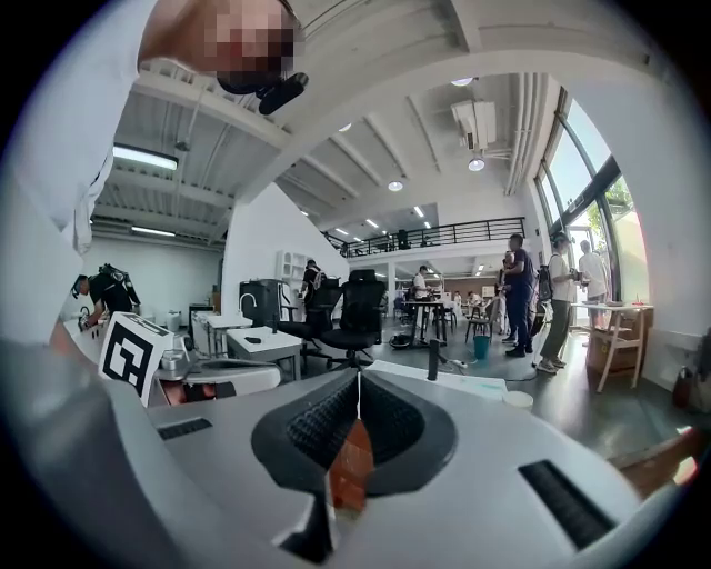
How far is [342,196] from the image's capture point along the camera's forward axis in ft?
27.911

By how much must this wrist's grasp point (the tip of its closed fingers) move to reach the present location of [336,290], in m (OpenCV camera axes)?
(-0.351, 0.062, 2.258)

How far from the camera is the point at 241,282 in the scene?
2.492 metres

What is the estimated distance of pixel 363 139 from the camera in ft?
17.053

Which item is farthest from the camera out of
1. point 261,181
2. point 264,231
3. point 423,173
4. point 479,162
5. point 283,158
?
point 423,173

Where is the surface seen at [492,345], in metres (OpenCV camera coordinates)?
(2.463, 1.172, 2.555)

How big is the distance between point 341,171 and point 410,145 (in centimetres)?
326.0

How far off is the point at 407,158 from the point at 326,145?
133.32 inches

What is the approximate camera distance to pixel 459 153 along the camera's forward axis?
16.902 ft

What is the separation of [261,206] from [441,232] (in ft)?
22.129

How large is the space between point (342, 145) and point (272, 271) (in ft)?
17.758

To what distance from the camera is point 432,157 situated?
5761mm

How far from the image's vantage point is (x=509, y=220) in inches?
204.01

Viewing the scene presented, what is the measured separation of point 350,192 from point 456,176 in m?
5.188

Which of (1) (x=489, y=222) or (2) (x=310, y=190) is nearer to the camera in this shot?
(1) (x=489, y=222)

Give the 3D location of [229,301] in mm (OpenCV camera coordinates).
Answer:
(-2200, 320, 2366)

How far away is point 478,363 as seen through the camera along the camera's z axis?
6.094 ft

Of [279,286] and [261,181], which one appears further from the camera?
[279,286]

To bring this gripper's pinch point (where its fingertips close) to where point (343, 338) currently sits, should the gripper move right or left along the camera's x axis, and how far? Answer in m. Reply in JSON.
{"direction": "left", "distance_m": 0.160}

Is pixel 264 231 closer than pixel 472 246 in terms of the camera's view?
Yes

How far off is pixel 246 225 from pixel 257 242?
0.733m

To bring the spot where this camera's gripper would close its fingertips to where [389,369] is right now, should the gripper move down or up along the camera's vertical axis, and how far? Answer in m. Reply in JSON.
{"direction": "down", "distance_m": 0.404}

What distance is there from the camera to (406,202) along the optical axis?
748.3 cm

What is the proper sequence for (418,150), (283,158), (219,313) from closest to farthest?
(283,158), (219,313), (418,150)

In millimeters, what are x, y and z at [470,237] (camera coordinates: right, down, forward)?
(4448, -1848, 5995)

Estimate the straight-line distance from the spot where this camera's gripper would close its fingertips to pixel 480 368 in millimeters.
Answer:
2435

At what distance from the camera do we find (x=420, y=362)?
2086 millimetres
